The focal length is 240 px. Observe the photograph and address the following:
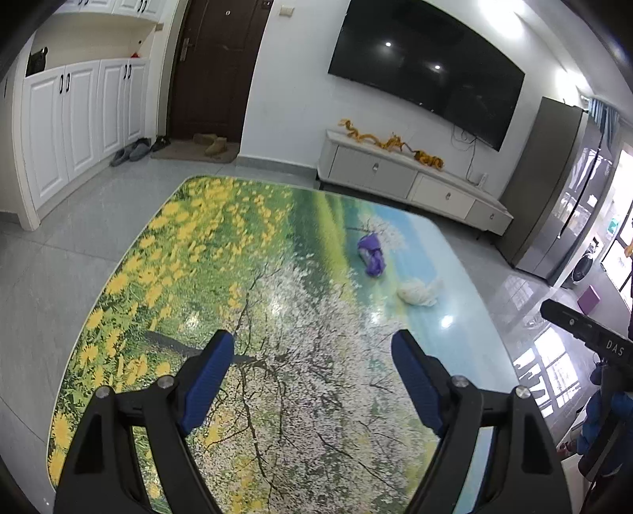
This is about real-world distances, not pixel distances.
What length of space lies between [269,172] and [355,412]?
5.834 ft

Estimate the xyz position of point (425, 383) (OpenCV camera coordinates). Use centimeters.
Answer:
(4.1, 4.3, 7.4)

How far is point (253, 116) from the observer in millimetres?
1459

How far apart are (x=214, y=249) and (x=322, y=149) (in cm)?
151.6

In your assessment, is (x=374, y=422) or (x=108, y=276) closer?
(x=374, y=422)

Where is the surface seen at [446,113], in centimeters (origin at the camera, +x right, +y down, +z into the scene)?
(100.1, -114.2, 134.6)

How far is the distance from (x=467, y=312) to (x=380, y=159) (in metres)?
1.34

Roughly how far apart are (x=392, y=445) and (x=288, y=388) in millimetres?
114

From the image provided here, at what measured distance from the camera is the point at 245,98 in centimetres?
178.8

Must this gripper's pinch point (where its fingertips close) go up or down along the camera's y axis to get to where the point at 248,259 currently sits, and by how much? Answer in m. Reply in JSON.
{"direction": "up", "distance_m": 0.043}

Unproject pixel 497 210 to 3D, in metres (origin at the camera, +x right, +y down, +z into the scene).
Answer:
(1.625, -0.490, 1.651)

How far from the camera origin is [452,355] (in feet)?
0.87

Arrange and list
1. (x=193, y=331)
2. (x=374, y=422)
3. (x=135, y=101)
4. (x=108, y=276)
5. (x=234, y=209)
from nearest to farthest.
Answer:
(x=374, y=422) → (x=193, y=331) → (x=234, y=209) → (x=108, y=276) → (x=135, y=101)

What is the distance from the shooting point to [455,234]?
5.916ft

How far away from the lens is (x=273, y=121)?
1.49 meters

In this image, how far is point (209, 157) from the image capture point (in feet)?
5.64

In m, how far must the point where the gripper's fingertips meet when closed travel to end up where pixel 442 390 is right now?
0.08

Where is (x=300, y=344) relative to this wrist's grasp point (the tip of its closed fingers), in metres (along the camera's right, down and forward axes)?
(-0.012, 0.044, 0.106)

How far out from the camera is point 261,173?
5.528 feet

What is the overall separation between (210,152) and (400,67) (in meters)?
1.62

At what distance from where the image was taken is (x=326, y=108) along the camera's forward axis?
4.681ft

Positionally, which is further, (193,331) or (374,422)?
(193,331)

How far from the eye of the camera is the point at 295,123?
1507mm

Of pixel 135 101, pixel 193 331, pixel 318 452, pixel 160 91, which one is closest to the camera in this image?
pixel 318 452

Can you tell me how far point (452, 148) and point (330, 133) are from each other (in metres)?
1.04

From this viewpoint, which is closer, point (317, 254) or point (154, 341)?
point (154, 341)

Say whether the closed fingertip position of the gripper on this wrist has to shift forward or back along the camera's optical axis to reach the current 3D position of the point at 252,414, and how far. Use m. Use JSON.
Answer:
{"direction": "forward", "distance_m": 0.042}
